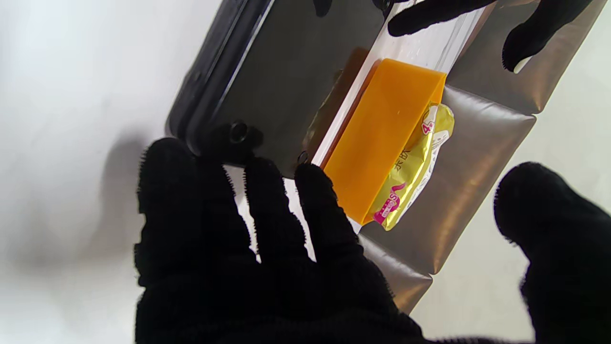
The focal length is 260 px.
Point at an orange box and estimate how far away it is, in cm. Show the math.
Position in the image: (406, 85)
Opposite edges: (348, 121), (402, 149)
Span in pixels = sqrt((402 - 348)**2 + (149 - 121)**2) = 61 px
Real span ~ 5.8 cm
Depth = focal length * real span / span in pixels = 260 * 5.8 / 61 = 24.7 cm
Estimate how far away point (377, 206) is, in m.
0.253
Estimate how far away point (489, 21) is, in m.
0.582
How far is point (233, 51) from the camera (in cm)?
9.7
